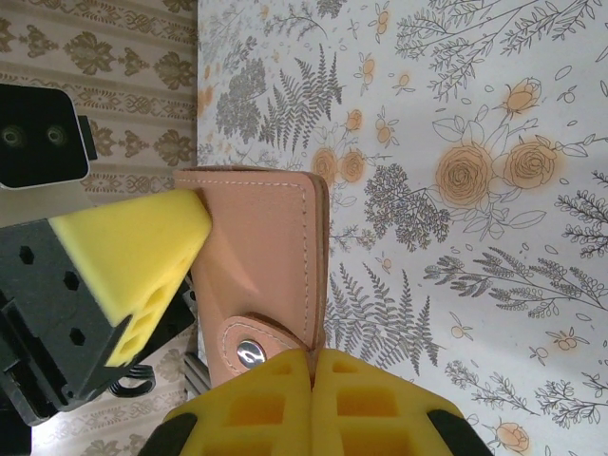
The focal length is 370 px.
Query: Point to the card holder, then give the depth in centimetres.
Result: (x=261, y=267), 10.0 cm
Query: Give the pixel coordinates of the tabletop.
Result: (x=494, y=115)
